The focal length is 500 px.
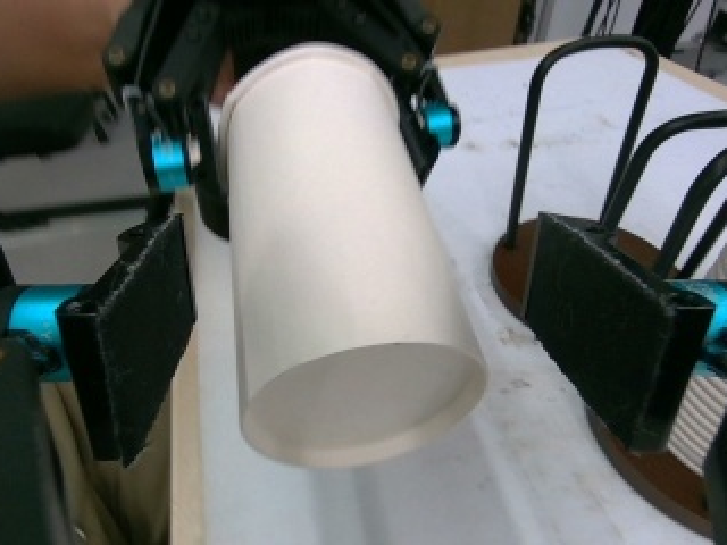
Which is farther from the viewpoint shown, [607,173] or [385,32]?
[607,173]

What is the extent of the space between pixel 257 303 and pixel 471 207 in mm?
298

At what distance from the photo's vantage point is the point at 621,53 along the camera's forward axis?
0.61 meters

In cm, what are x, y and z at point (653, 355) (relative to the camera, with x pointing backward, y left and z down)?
(-6.6, -3.7, 1.1)

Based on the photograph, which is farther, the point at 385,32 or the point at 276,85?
the point at 385,32

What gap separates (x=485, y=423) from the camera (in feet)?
0.80

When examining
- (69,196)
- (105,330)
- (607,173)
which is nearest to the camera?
(105,330)

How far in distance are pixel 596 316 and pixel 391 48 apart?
0.12m

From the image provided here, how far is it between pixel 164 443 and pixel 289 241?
28.7cm

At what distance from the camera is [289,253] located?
101 millimetres

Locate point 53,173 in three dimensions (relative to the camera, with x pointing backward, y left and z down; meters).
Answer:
(-1.540, 1.025, -0.327)

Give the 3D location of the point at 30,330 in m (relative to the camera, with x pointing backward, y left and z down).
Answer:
(-0.068, 0.049, 0.009)

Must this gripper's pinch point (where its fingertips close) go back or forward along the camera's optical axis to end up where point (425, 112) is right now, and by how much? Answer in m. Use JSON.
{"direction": "forward", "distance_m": 0.046}

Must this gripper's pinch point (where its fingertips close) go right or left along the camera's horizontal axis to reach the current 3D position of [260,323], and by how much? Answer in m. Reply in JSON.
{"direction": "left", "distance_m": 0.020}

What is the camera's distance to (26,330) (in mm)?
68

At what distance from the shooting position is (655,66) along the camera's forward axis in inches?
10.66

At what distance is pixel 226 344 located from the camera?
0.28 meters

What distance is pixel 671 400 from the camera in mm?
67

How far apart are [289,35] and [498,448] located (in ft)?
0.65

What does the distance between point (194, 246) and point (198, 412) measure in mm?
138

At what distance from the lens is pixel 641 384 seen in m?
0.07

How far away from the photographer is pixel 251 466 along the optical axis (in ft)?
0.73

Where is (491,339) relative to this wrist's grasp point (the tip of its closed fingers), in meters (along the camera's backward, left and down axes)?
(-0.168, -0.072, 0.031)

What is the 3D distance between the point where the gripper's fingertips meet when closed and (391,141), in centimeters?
4.3

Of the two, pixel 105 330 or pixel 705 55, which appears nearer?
pixel 105 330

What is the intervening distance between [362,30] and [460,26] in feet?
6.40

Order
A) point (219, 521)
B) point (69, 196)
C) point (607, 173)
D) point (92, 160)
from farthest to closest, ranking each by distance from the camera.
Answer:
point (92, 160) → point (69, 196) → point (607, 173) → point (219, 521)
